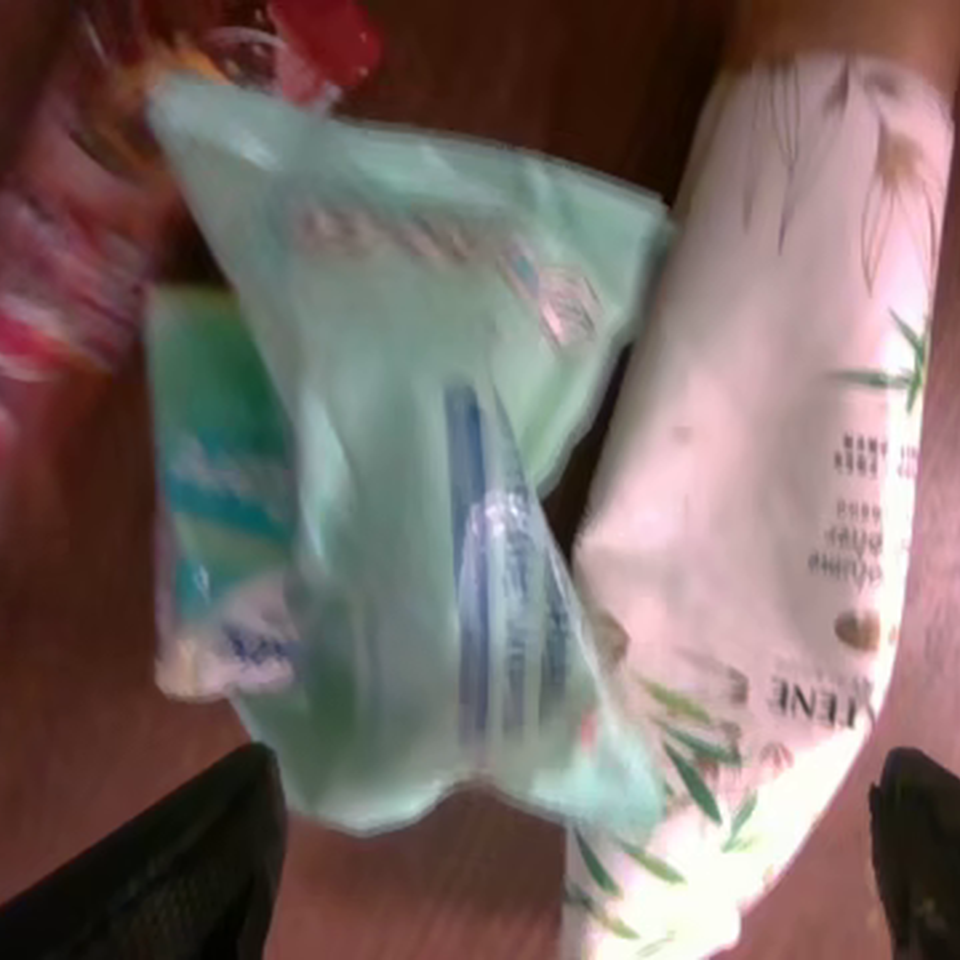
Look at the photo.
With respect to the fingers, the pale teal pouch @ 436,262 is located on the left.
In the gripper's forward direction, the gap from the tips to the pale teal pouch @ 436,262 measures 7.8cm.
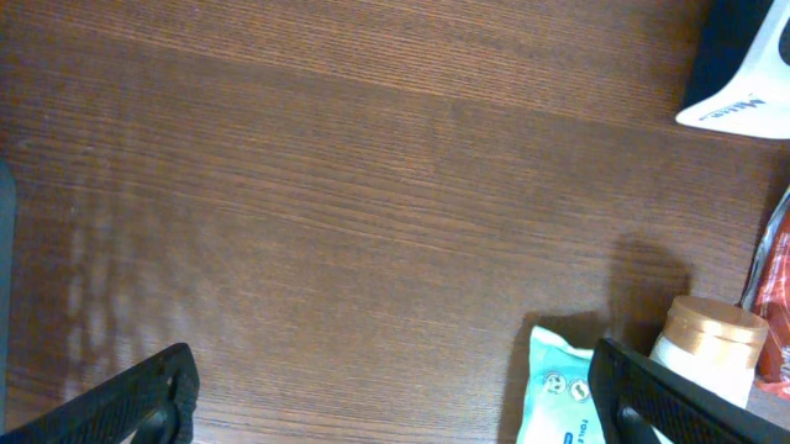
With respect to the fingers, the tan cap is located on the right.
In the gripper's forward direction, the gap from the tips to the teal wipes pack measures 10.9cm.
